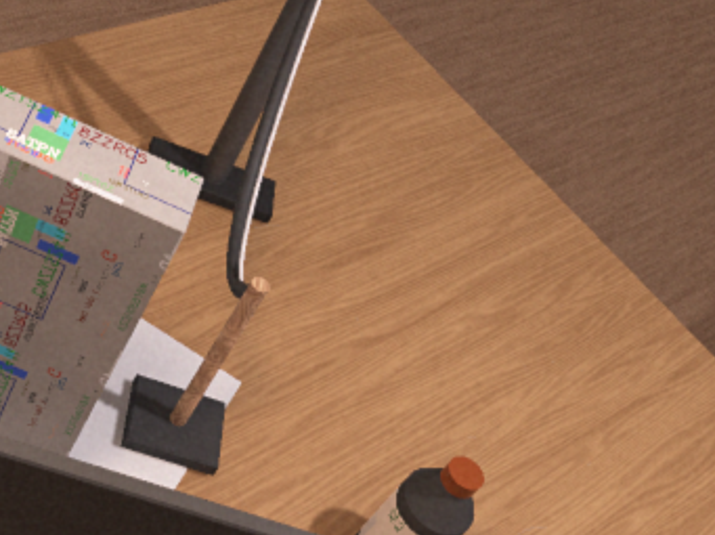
[INFO] estimated 3D distance, pixel (82, 280) to the box seen at (7, 261): 5.0 centimeters
[INFO] the box seen at (7, 261) camera depth: 81.8 centimeters
[INFO] pixel (504, 181) z-depth: 151.0 centimeters
[INFO] distance pixel (250, 126) to pixel (516, 227): 37.7 centimeters
